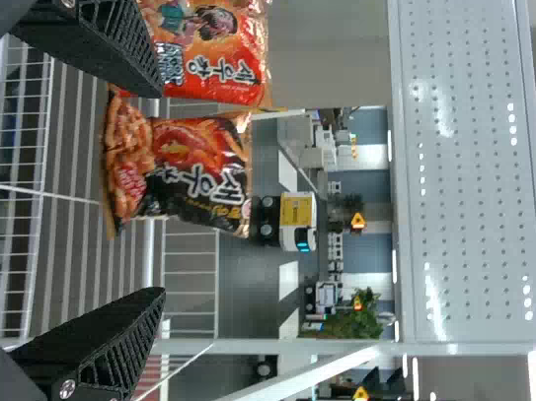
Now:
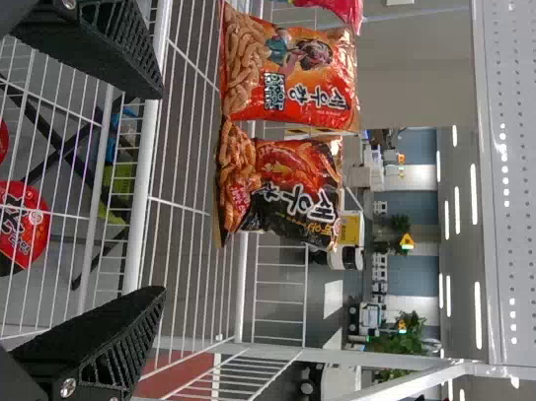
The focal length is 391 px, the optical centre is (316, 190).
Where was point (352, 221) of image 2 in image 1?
[304, 202]
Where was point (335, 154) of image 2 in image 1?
[241, 131]
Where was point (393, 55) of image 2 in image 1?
[331, 32]
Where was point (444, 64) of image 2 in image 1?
[383, 41]
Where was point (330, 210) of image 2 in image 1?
[237, 191]
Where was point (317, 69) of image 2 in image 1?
[219, 39]
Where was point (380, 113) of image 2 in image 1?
[323, 92]
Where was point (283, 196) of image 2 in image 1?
[183, 177]
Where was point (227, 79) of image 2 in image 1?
hidden
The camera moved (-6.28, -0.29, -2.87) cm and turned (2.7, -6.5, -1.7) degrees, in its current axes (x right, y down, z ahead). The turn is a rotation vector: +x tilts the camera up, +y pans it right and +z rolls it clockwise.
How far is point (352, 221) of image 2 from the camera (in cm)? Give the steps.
Same point in image 1: (304, 202)
Lens distortion: small
With the camera's turn undone = (304, 202) rotated by (-2.7, 6.5, 1.7) degrees = (348, 221)
Shift in x = 348 - 352 = -4 px, too small to triangulate
Estimated depth ~ 475.5 cm
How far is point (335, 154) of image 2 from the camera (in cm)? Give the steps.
Same point in image 1: (241, 131)
Lens distortion: small
With the camera's turn undone = (241, 131) rotated by (-2.7, 6.5, 1.7) degrees = (288, 149)
Shift in x = 288 - 335 = -47 px
Pixels from centre = 288 - 316 = -28 px
Depth = (focal length * move right - pixels from centre * move ahead) / shift = (391 * (-6.28) - (-28) * (-2.87)) / (-47) = (-2455.48 - 80.36) / (-47) = -2535.84 / (-47) = 54.0 cm
